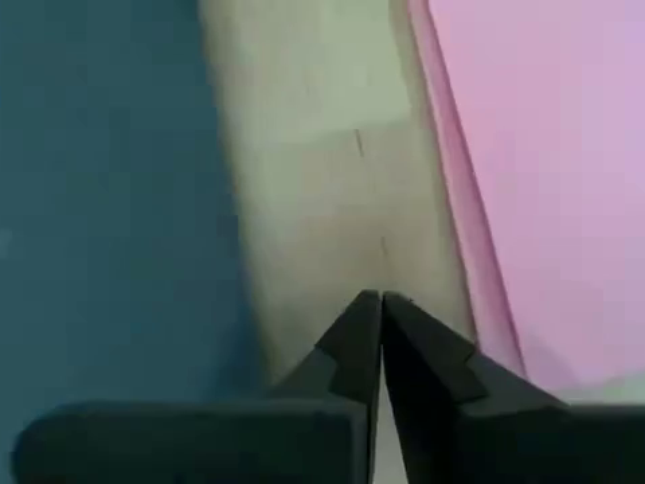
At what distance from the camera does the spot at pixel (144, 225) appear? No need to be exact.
Approx. 12 cm
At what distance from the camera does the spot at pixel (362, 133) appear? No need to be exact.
Approx. 12 cm
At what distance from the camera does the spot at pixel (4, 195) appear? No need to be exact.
Approx. 12 cm
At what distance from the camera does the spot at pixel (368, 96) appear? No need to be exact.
Approx. 12 cm
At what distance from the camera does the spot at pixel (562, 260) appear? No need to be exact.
Approx. 11 cm
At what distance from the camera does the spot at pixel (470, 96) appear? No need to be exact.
Approx. 12 cm
